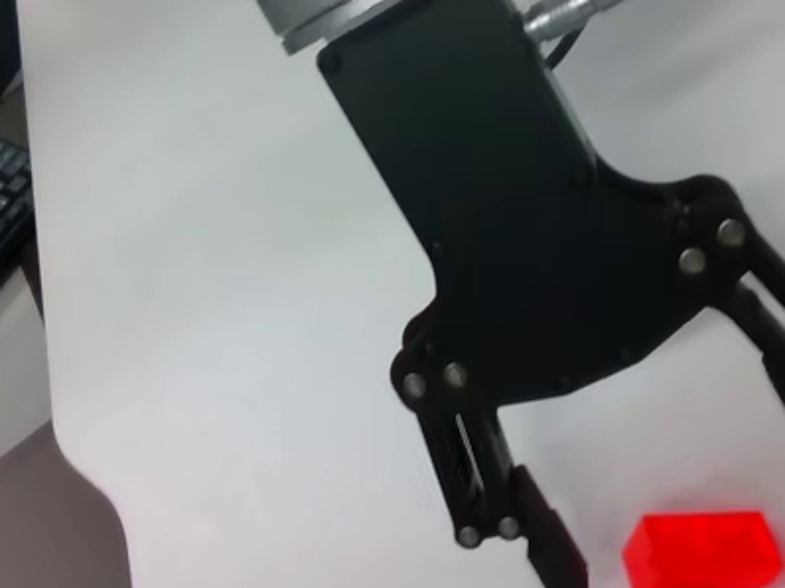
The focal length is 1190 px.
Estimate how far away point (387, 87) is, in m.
0.24
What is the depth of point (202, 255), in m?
0.46
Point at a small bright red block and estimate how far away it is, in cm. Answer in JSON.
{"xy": [720, 557], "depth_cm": 29.4}
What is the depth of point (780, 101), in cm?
37.3
